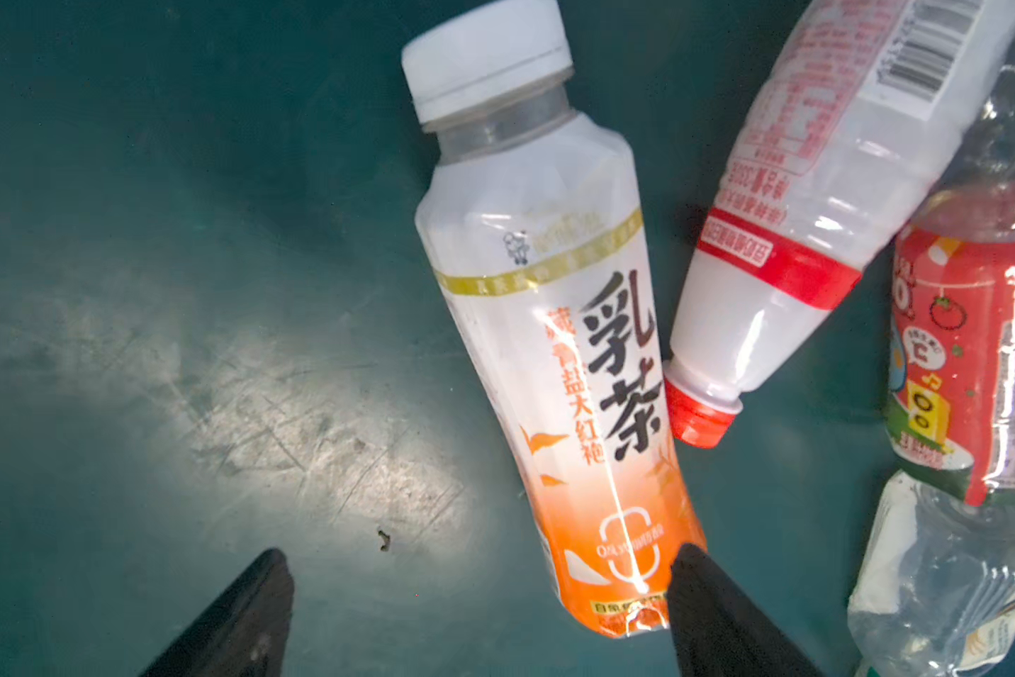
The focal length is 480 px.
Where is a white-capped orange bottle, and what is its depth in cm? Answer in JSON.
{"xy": [526, 214], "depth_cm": 10.9}
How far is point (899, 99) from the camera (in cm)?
12.2
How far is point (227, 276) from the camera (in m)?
0.141
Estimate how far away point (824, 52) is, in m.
0.129
